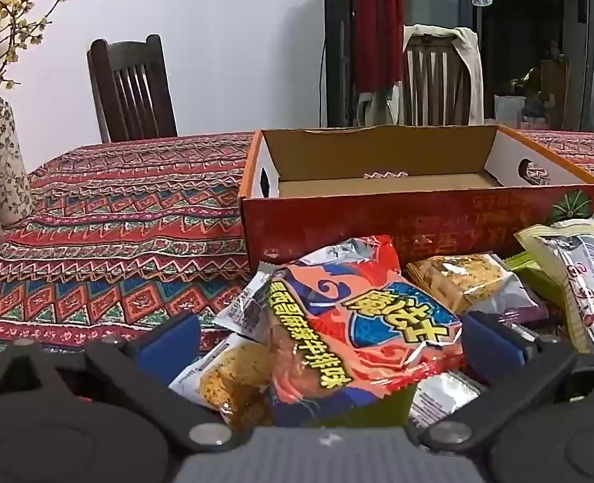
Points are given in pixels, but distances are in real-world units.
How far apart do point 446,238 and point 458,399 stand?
6.22 inches

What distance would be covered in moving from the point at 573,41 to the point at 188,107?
357.0cm

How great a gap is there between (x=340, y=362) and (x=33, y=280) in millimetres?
325

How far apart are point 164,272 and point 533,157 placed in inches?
16.32

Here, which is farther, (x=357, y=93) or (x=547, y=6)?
(x=547, y=6)

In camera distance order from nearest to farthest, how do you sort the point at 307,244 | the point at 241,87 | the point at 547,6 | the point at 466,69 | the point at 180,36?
the point at 307,244 < the point at 180,36 < the point at 466,69 < the point at 241,87 < the point at 547,6

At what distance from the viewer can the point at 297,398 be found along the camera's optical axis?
138mm

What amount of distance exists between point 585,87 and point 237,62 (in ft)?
6.840

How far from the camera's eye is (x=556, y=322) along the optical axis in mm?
246

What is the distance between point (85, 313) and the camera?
29.3 centimetres

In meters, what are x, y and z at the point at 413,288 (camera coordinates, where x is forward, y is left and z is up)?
(0.196, -0.057, -0.024)

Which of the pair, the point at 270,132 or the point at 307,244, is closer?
the point at 307,244

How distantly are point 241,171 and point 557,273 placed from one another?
0.435 meters

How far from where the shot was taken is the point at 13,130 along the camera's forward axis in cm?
43.2

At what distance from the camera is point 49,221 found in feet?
1.467

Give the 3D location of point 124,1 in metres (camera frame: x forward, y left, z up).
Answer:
(0.922, 0.497, 0.650)

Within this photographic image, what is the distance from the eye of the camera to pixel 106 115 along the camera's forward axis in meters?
0.877

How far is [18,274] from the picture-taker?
342 millimetres

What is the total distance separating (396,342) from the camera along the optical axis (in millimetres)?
159

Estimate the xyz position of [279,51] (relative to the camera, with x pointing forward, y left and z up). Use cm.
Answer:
(184.2, 9.9, 91.6)

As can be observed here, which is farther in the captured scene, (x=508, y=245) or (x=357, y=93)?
(x=357, y=93)

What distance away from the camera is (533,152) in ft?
1.348

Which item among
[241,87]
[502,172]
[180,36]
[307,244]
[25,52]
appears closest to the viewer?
[307,244]
